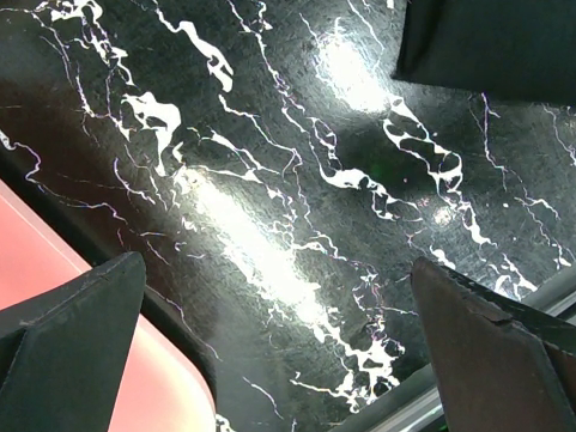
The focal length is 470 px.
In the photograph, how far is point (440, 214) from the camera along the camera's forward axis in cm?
35.8

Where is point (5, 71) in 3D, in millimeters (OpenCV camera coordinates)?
(-181, -93, 293)

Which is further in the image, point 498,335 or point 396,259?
point 396,259

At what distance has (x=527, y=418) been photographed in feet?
0.273

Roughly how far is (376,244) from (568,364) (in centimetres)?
28.8

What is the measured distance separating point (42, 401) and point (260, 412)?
32.6cm

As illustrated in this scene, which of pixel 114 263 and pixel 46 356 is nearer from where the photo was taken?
pixel 46 356

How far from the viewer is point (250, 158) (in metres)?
0.328

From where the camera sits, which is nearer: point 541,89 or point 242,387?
point 541,89

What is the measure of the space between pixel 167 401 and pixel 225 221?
0.142 meters

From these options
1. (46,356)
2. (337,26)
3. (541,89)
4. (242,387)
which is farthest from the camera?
(242,387)

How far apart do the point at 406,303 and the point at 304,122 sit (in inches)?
6.56

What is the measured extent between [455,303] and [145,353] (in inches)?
10.82

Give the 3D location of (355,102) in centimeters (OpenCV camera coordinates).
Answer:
(4.7, -8.0, 32.6)

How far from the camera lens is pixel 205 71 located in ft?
1.011

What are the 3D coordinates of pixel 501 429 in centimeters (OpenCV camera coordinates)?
(4.2, 4.2, 9.3)

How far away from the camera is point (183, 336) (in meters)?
0.360

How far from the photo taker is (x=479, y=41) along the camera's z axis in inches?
12.70

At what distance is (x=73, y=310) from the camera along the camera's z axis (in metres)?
0.100

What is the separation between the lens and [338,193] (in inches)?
13.50

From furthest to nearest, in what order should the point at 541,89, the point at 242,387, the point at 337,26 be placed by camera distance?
the point at 242,387
the point at 541,89
the point at 337,26

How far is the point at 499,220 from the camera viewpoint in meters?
0.366

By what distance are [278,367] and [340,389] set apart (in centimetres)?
5.8
